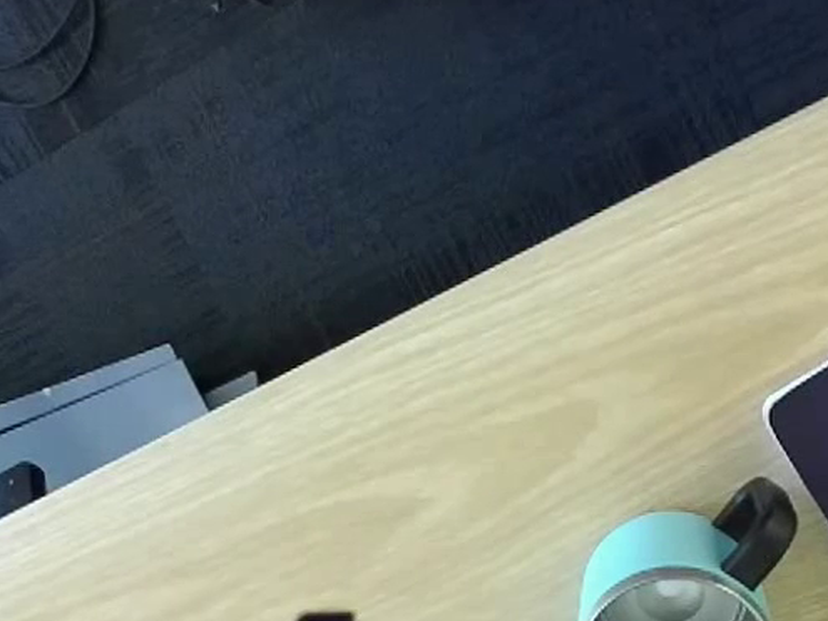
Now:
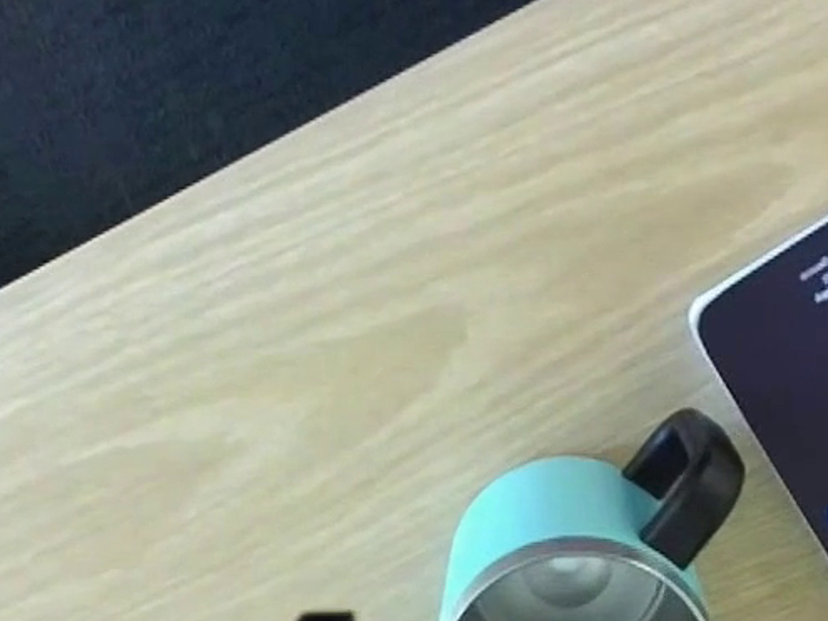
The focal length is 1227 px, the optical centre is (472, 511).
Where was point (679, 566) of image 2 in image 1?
[750, 589]
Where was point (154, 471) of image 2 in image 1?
[365, 517]
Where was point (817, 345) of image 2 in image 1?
out of view
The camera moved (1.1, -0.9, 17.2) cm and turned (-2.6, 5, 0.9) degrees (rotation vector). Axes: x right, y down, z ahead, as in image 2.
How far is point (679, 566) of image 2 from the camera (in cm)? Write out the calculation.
Same point in image 1: (750, 589)
Lens distortion: small
With the camera's turn undone = (750, 589) rotated by (2.6, -5, -0.9) degrees = (640, 529)
Parallax in x = 640 - 679 = -39 px
Pixels from centre = 640 - 472 = 168 px
Depth = (focal length * move right - pixels from centre * move ahead) / parallax = (1227 * 1.1 - 168 * 17.2) / (-39) = (1349.7 - 2889.6) / (-39) = -1539.9 / (-39) = 39.5 cm
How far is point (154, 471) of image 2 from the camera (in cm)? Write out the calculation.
Same point in image 1: (365, 517)
Lens distortion: small
With the camera's turn undone = (365, 517) rotated by (2.6, -5, -0.9) degrees = (256, 464)
Parallax in x = 256 - 154 = 102 px
Pixels from centre = 256 - 472 = -216 px
Depth = (focal length * move right - pixels from centre * move ahead) / parallax = (1227 * 1.1 - (-216) * 17.2) / 102 = (1349.7 - (-3715.2)) / 102 = 5064.9 / 102 = 49.7 cm
